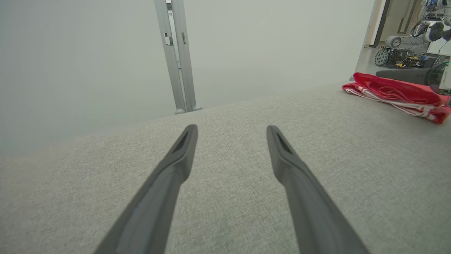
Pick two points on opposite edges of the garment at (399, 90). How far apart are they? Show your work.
Actual size ≈ 5.0 cm
Edges: (394, 106), (402, 81)
Apparent size = sqrt((402 - 394)^2 + (106 - 81)^2) = 26 px
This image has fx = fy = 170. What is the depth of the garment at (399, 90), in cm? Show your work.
Depth = focal length * actual size / apparent size = 170 * 5.0 / 26 = 32.7 cm
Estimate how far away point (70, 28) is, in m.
0.44
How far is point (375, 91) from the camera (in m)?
0.36
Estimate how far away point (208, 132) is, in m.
0.27
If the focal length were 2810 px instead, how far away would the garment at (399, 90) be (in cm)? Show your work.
Depth = focal length * actual size / apparent size = 2810 * 5.0 / 26 = 540.4 cm
